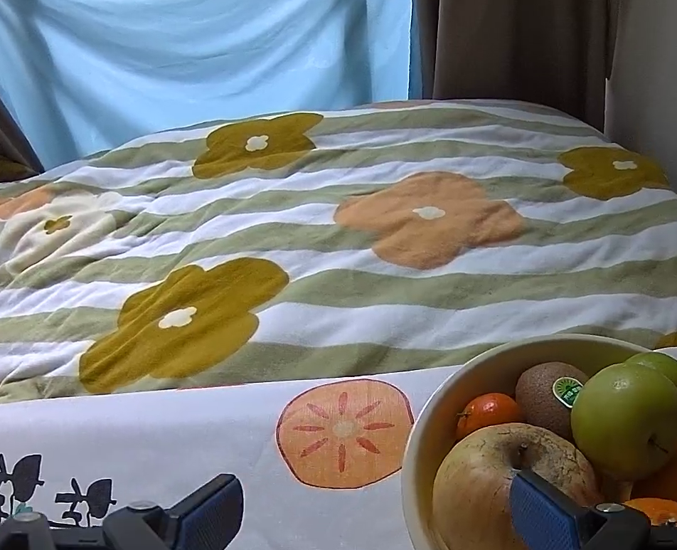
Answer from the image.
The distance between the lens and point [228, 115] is 1504 millimeters.
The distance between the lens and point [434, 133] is 1063 millimeters.
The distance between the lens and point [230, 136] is 1167 millimeters.
